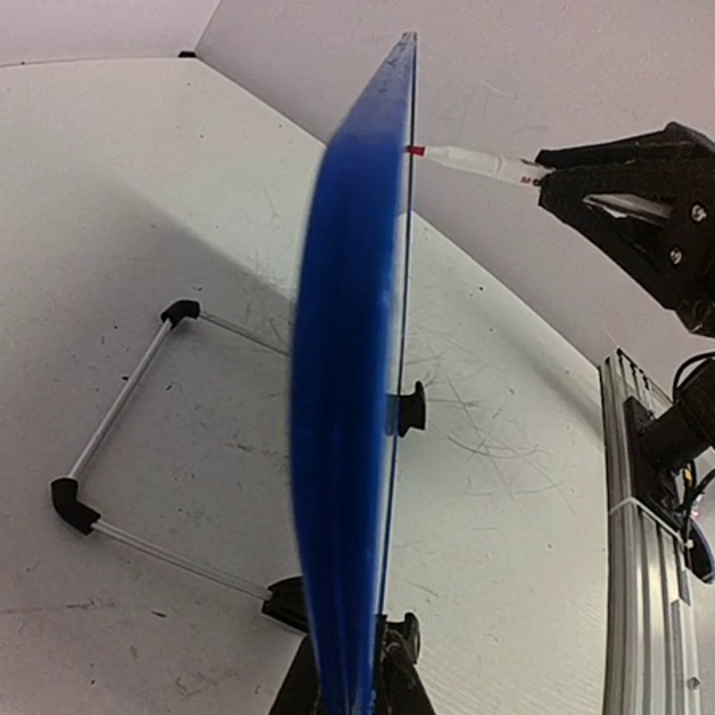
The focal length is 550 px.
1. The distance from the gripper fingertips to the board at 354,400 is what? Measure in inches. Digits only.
2.8
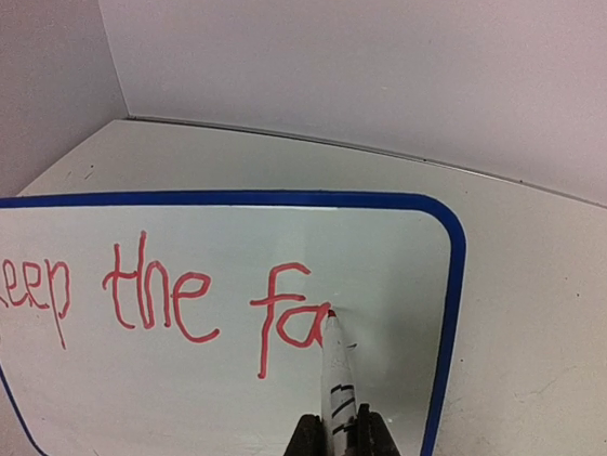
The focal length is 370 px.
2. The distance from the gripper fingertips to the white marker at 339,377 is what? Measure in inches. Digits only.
0.6
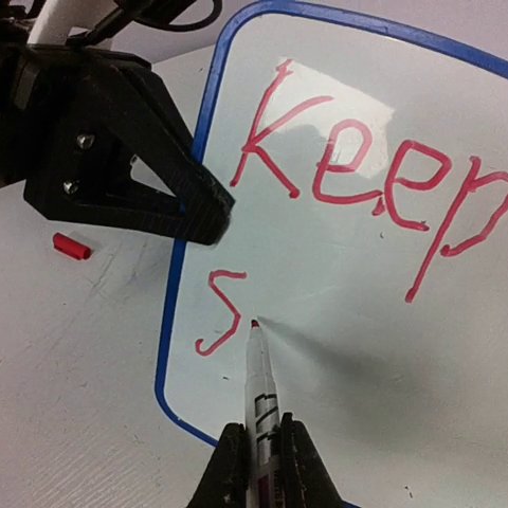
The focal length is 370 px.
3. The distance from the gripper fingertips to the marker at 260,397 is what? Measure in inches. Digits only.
0.5
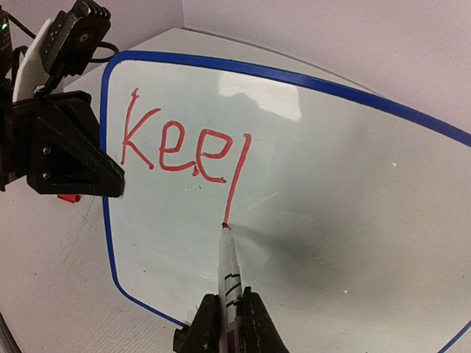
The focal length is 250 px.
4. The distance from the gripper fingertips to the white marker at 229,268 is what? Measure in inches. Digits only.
0.7
